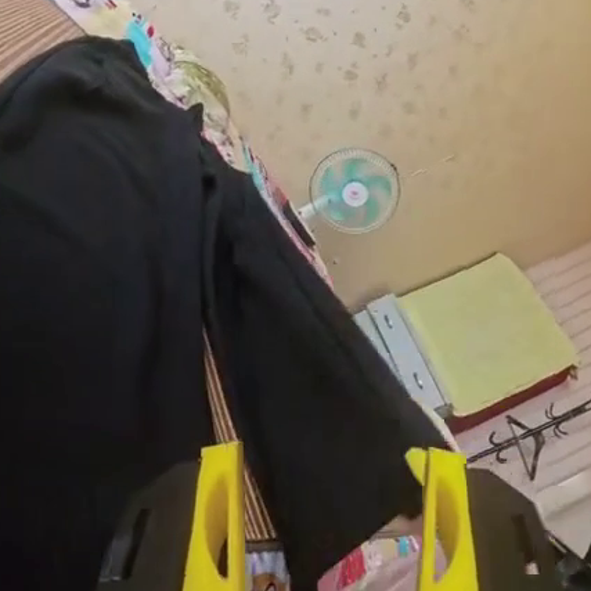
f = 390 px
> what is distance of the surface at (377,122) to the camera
I'd estimate 183.8 centimetres.
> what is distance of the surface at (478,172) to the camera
I'd estimate 215.1 centimetres.
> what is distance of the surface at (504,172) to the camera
I'd estimate 216.9 centimetres.
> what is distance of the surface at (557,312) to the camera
I'd estimate 259.4 centimetres.
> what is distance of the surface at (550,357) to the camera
I'd estimate 215.6 centimetres.
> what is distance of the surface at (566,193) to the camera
I'd estimate 234.3 centimetres.
